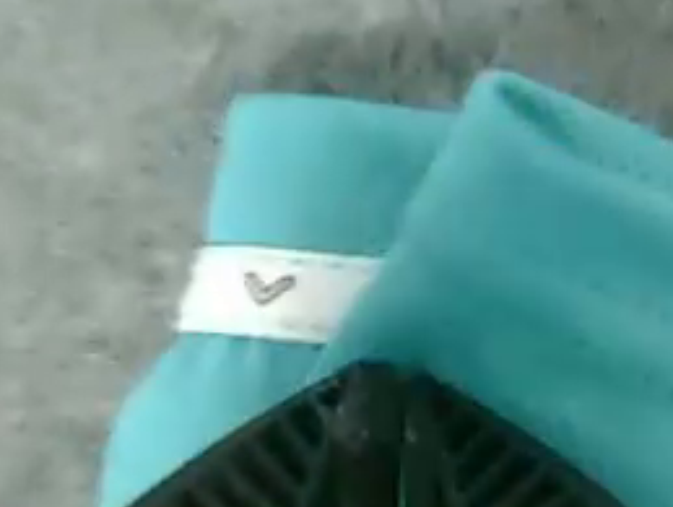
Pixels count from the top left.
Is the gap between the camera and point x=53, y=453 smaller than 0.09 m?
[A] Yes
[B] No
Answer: B
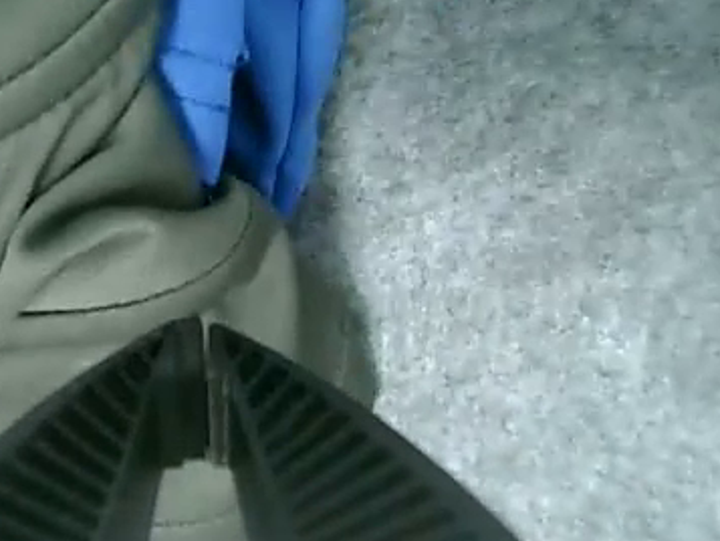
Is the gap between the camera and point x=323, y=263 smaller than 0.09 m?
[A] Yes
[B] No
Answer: B
